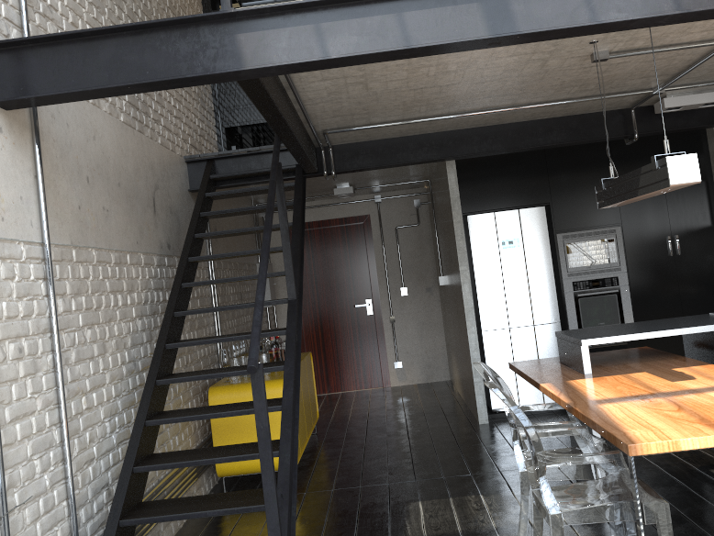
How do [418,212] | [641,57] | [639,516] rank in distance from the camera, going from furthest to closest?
[418,212] > [641,57] > [639,516]

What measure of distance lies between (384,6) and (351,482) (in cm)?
366

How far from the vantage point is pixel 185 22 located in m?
3.13

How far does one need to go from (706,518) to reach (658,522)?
1.39 meters

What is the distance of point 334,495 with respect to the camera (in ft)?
18.0

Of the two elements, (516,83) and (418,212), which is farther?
(418,212)

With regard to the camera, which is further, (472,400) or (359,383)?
(359,383)

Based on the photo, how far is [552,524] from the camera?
10.0 ft

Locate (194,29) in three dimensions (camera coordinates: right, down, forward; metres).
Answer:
(-0.64, -0.94, 3.15)

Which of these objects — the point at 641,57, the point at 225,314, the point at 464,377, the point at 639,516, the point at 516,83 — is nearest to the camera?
the point at 639,516

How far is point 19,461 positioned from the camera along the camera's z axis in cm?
306

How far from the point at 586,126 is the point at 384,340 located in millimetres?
4815

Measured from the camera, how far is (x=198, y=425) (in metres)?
5.84

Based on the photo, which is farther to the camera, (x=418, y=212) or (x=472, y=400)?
(x=418, y=212)

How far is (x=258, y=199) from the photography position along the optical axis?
954cm

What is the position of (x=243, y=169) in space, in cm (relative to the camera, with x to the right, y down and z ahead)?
(-89, -78, 637)

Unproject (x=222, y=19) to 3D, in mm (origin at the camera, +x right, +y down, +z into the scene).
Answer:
(-528, -975, 3144)

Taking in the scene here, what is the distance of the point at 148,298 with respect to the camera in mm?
4941

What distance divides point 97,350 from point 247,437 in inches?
77.3

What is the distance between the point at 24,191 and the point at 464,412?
551cm

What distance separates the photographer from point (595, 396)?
383cm

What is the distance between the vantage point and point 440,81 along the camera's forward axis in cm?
461

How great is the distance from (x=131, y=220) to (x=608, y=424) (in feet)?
9.61
